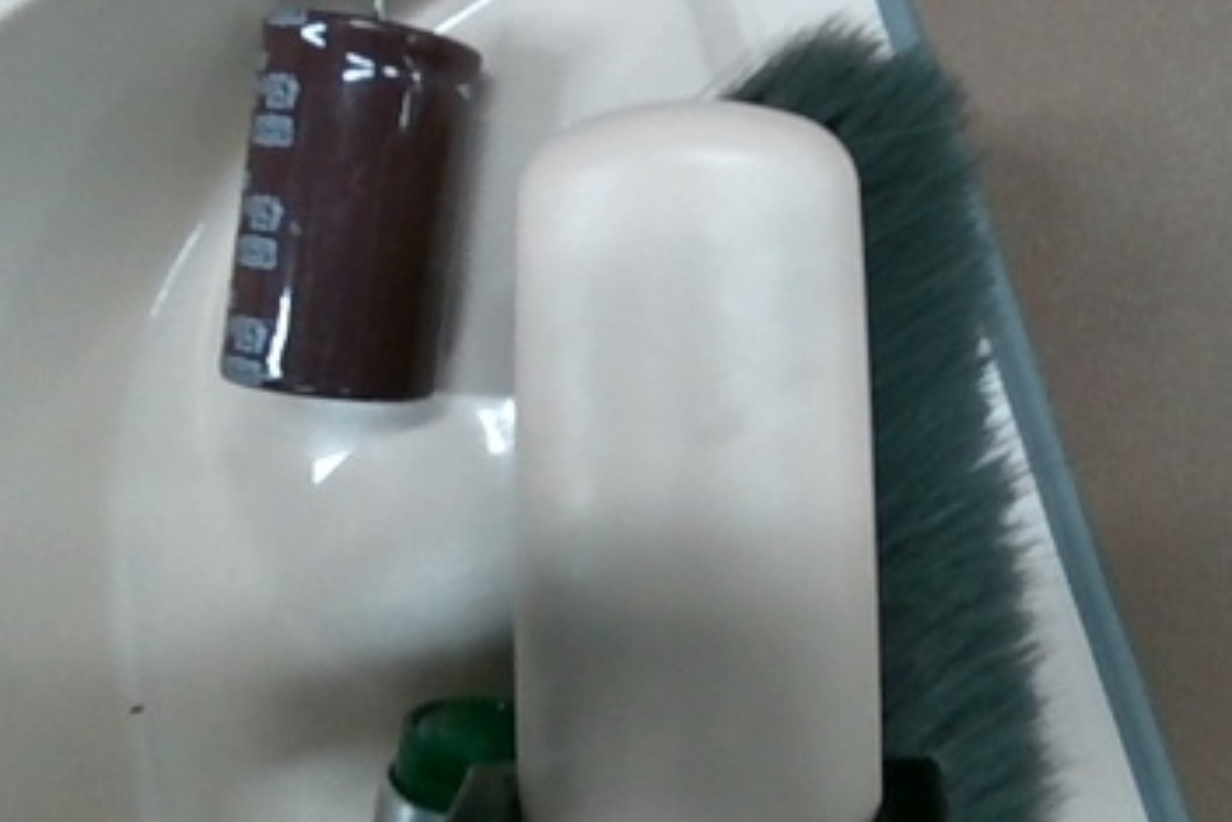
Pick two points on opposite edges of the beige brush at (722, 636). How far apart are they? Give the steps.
True size ≈ 3.8 cm
Edges: (516, 636), (876, 636)
Size in the image = 876 - 516 = 360 px
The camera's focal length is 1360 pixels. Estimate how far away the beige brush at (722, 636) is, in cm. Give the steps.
Distance from the camera = focal length · true size / size in the image = 1360 · 3.8 / 360 = 14.4 cm
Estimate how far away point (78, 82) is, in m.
0.196
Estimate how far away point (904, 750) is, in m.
0.176
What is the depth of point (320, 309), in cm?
18.0
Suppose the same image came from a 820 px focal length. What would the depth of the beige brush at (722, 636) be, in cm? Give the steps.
Distance from the camera = focal length · true size / size in the image = 820 · 3.8 / 360 = 8.7 cm
